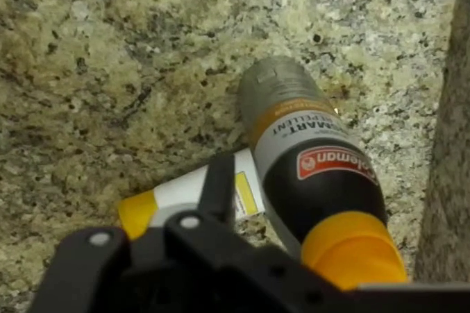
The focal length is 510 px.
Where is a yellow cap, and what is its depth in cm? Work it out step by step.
Location: (138, 207)
Edges: (121, 221), (157, 209)
Span in pixels = sqrt((157 - 121)^2 + (221 - 209)^2) = 38 px
Actual span: about 2.4 cm
Distance from the camera = focal length * actual span / span in pixels = 510 * 2.4 / 38 = 32.2 cm
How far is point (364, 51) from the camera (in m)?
0.342
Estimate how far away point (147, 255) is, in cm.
11.3
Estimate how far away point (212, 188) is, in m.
0.133
